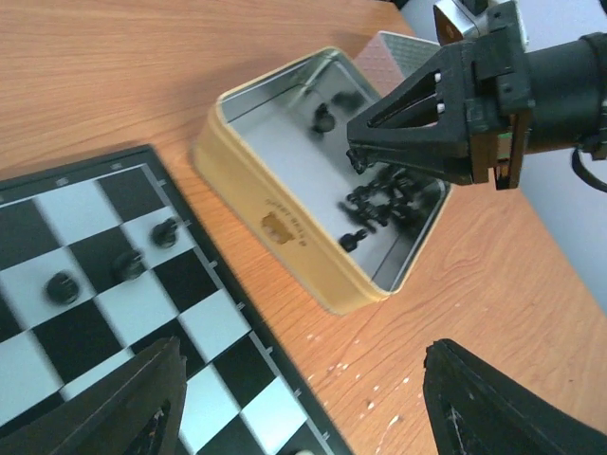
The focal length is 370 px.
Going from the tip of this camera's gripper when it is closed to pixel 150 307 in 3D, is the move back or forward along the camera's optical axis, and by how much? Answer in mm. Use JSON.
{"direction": "forward", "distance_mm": 111}

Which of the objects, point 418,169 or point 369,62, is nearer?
point 418,169

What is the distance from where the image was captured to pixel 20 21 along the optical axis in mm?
253

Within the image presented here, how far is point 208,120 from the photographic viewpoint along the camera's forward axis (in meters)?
0.246

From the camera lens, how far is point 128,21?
30.4 cm

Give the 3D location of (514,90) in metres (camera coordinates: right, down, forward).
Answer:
(0.098, -0.063, 0.169)

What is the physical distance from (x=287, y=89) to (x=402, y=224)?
17.9 cm

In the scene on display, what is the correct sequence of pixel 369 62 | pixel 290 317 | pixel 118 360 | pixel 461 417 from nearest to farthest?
pixel 461 417 < pixel 118 360 < pixel 290 317 < pixel 369 62

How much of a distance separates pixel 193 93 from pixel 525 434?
31.6 cm

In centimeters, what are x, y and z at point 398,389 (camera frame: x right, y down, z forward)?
(7.8, 12.8, 29.4)

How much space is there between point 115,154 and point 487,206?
46.0 centimetres

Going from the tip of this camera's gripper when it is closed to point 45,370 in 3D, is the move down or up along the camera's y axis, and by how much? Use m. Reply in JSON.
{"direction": "down", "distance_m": 0.031}

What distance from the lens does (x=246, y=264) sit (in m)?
0.268

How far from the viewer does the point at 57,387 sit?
0.555 ft

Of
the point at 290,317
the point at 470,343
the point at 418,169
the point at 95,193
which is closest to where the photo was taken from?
the point at 95,193

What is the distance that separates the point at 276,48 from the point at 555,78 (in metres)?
0.287

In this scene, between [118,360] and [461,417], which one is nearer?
[461,417]

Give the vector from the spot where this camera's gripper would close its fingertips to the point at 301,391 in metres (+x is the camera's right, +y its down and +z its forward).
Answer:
(-0.001, 0.068, 0.138)

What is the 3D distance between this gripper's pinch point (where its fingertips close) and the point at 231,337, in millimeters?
138

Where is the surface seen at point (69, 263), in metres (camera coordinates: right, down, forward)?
(-0.121, 0.018, 0.193)

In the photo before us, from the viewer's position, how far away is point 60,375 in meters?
0.172

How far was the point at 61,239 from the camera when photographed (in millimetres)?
196

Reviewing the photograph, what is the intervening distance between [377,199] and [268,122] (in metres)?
0.130

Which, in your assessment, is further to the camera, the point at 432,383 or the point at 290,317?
the point at 290,317

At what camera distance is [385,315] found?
320 millimetres

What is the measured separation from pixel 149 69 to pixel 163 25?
0.195 feet

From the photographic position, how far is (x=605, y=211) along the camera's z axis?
1.881 feet
